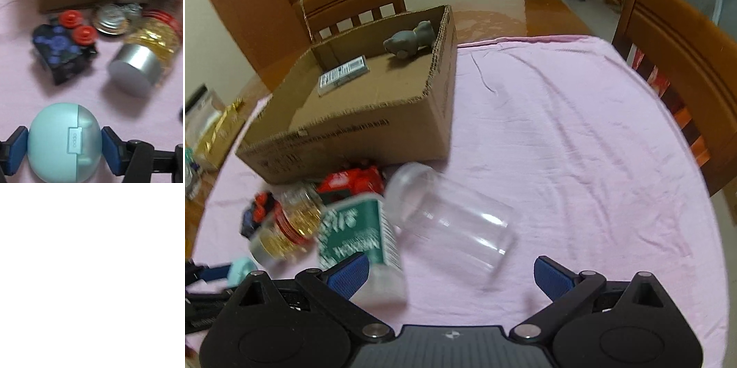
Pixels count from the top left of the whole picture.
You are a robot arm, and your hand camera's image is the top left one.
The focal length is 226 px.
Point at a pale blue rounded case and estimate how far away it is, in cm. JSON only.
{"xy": [61, 142], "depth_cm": 13.3}
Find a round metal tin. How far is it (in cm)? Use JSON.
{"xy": [111, 21], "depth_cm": 20.1}
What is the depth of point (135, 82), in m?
0.156
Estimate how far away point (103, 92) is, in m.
0.180
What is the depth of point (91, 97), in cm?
17.9
